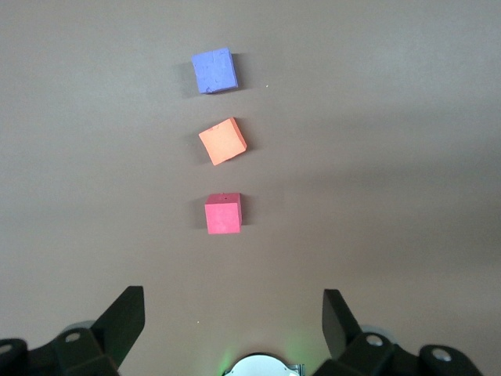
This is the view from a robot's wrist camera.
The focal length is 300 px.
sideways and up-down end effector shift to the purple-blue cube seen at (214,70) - 5.1 cm left; 22.6 cm up
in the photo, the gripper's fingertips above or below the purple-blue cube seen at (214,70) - below
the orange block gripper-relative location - 4.1 cm left; 11.8 cm up; 37.3 cm forward
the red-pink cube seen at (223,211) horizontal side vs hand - left
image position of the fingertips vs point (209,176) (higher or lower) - lower
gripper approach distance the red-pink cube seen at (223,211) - 39.2 cm
